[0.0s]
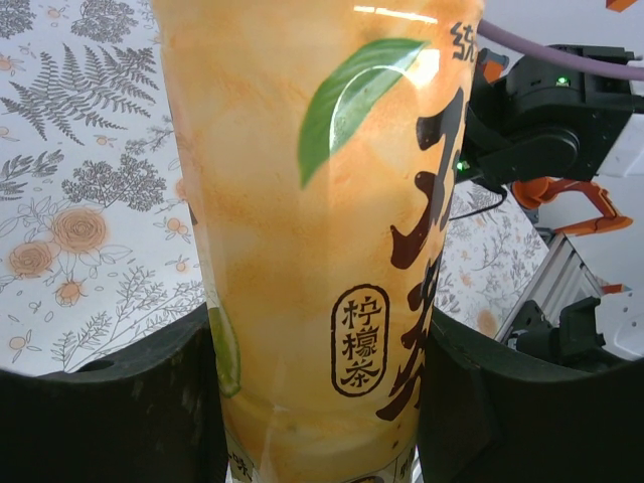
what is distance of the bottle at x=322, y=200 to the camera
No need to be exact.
6cm
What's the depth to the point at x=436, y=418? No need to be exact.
9cm
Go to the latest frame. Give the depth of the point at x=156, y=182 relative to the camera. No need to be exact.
38cm
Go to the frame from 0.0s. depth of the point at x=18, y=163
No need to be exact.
33cm
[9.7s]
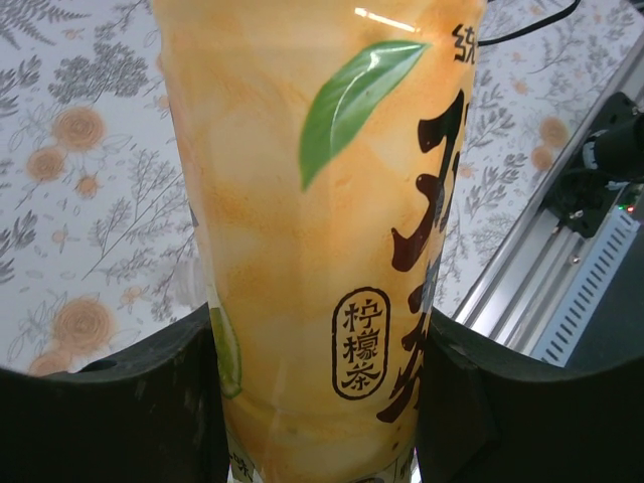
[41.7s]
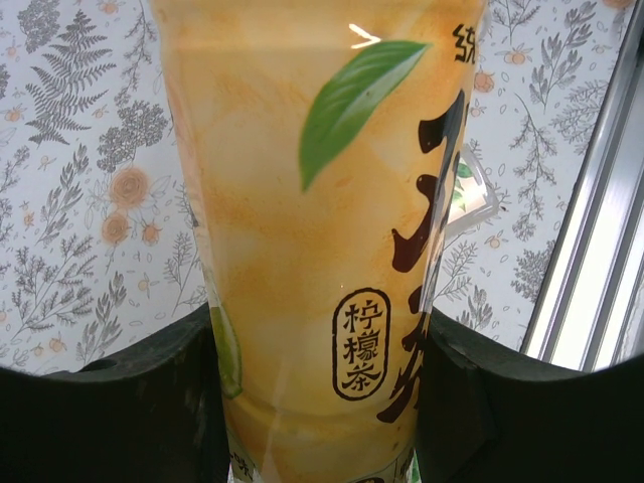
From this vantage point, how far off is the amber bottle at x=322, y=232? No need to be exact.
6cm
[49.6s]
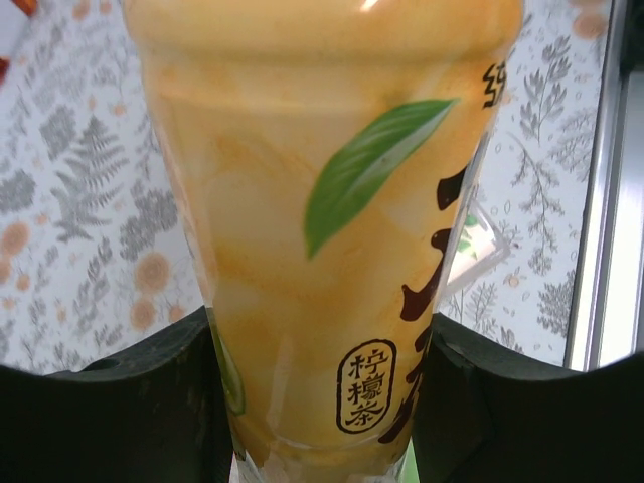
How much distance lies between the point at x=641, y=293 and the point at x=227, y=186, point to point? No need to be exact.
36cm
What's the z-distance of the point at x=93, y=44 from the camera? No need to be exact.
51cm
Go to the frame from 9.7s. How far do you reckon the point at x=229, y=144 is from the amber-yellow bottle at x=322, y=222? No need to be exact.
2cm
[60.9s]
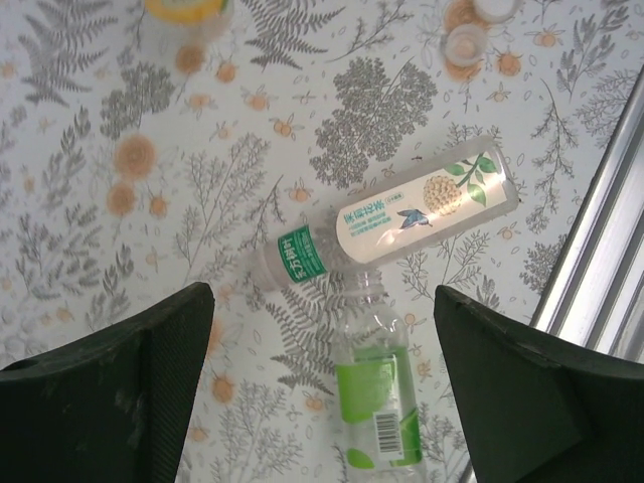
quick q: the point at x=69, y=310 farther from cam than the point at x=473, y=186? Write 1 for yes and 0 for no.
1
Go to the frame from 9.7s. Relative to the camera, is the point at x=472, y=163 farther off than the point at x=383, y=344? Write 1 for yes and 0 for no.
1
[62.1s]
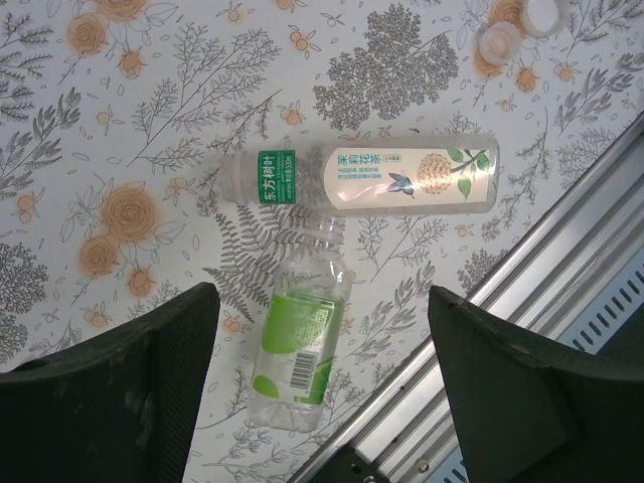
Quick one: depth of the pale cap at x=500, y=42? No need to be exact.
33cm
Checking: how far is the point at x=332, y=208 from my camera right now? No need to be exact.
29cm
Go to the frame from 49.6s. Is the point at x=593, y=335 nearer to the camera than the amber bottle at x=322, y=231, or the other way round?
The amber bottle at x=322, y=231
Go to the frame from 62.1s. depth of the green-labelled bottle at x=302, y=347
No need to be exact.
28cm
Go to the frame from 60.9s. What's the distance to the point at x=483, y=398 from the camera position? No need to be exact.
10cm
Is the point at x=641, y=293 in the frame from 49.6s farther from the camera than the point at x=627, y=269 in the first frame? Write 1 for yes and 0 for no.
0
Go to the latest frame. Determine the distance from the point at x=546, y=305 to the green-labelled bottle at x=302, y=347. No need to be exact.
24cm
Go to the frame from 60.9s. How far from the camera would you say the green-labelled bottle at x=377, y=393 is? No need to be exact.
27cm
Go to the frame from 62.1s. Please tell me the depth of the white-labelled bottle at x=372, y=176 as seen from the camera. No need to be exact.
28cm
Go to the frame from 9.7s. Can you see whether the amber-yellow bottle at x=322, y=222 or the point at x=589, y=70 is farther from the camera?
The point at x=589, y=70
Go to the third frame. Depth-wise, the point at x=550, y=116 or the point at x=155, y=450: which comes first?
The point at x=155, y=450
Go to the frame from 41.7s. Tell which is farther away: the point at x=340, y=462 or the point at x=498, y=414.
The point at x=340, y=462
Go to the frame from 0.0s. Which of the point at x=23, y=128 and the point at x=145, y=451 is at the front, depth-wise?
The point at x=145, y=451
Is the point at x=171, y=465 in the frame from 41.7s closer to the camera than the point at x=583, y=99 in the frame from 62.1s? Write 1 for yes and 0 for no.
1
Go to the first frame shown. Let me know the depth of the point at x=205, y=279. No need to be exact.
8cm
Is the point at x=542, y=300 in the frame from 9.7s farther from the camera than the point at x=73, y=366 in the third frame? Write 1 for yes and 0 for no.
1
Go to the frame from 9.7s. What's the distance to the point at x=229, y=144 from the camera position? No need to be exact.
6cm
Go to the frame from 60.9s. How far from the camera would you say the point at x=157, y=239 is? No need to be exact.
36cm
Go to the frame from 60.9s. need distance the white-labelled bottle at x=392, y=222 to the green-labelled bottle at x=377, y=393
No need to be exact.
12cm
